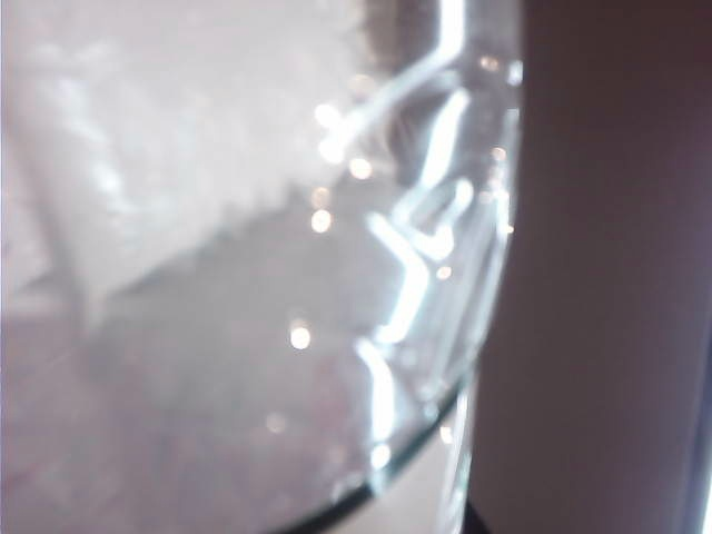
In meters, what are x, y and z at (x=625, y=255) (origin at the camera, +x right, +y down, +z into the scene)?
(0.213, -0.008, 0.411)

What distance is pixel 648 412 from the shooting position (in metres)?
0.437

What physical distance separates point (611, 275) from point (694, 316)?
0.264ft

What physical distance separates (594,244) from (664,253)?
0.057m

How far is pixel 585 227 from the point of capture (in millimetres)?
409

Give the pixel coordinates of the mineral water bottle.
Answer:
(335, 289)

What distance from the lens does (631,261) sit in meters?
0.412

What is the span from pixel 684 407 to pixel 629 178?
0.207 metres

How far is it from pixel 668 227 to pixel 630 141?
76 millimetres

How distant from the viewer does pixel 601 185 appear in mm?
404

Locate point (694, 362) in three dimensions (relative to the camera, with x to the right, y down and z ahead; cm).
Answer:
(28.0, 8.1, 42.7)

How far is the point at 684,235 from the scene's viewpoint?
1.337ft

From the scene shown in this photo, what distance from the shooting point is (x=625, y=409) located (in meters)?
0.435

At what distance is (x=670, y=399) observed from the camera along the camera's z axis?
1.428 feet

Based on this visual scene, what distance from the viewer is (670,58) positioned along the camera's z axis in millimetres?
385
